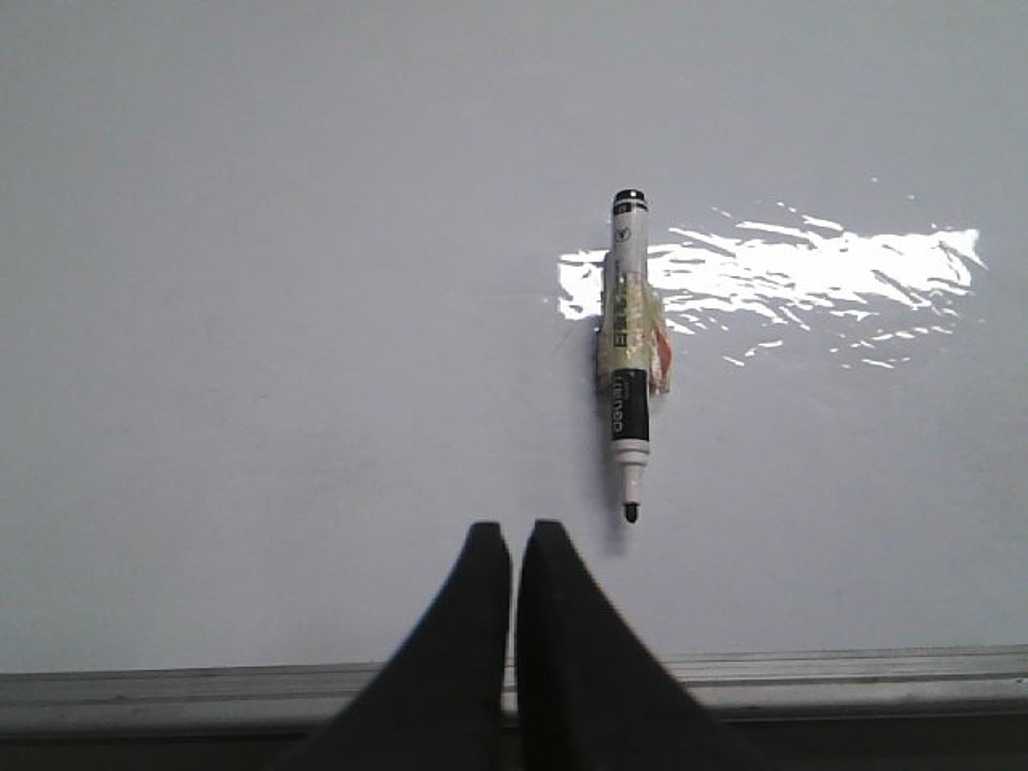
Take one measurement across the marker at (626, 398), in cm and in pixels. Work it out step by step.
Actual size ≈ 13.6 cm
Edge pixels: (624, 190), (628, 521)
Apparent size = √((628 - 624)² + (521 - 190)²) = 331 px
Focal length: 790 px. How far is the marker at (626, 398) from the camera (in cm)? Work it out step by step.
Depth = focal length × actual size / apparent size = 790 × 13.6 / 331 = 32.5 cm
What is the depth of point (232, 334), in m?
0.34
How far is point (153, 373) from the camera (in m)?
0.33
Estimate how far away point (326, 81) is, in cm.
38.9
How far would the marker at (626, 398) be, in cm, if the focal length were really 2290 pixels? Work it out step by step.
Depth = focal length × actual size / apparent size = 2290 × 13.6 / 331 = 94.1 cm
